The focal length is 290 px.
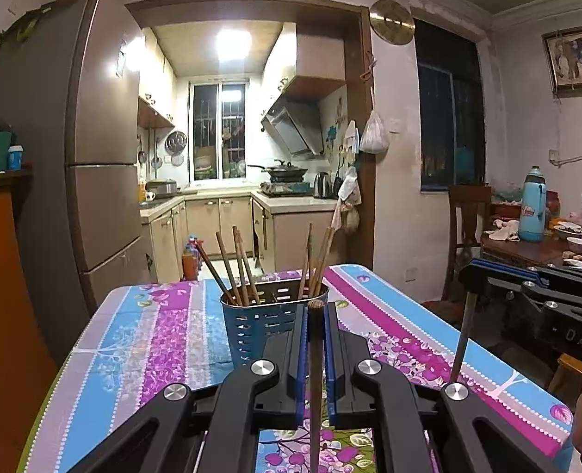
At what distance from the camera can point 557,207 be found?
4.309 ft

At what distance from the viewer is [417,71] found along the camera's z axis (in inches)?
59.81

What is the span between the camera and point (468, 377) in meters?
0.34

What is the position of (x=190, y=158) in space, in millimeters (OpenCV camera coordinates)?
(-1279, -978, 3368)

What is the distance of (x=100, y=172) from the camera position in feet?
2.78

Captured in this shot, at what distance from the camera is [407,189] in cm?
167.4

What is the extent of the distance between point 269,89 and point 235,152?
1184mm

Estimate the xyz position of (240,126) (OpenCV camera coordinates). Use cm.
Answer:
(-68.0, -145.1, 354.0)

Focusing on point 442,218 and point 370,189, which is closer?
point 370,189

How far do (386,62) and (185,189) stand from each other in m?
2.71

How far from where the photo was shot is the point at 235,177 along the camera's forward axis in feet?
12.04

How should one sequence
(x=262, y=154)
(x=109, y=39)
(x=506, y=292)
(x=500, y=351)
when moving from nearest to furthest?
(x=506, y=292) → (x=109, y=39) → (x=500, y=351) → (x=262, y=154)

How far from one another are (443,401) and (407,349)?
448mm

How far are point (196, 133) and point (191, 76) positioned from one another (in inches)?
30.90

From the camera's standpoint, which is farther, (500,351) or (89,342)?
(500,351)

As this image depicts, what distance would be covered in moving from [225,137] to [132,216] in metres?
2.66

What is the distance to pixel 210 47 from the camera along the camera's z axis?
2.32 metres

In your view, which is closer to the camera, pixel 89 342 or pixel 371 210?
pixel 89 342

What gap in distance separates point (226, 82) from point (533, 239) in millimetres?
3659

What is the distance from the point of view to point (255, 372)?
77mm

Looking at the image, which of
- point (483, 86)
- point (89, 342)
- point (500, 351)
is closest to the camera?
point (89, 342)

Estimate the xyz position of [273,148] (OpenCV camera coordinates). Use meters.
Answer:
(-0.227, -1.102, 3.461)

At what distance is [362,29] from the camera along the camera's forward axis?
1.38 meters
